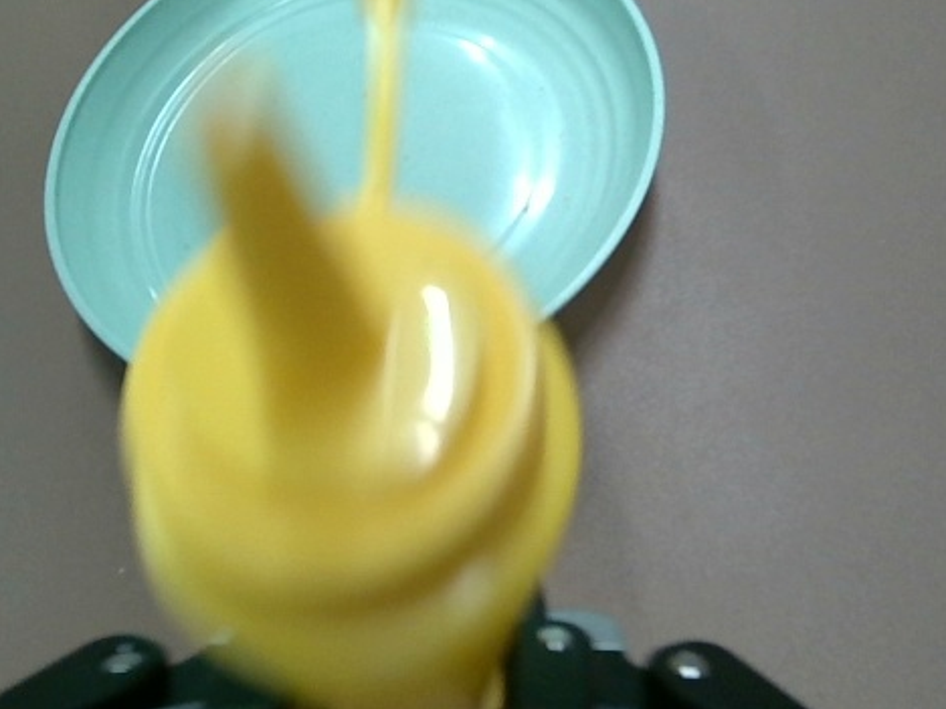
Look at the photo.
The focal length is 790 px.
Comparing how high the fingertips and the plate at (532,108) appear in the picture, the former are lower.
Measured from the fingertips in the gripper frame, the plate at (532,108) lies 27 millimetres right, 110 millimetres up and 114 millimetres forward.
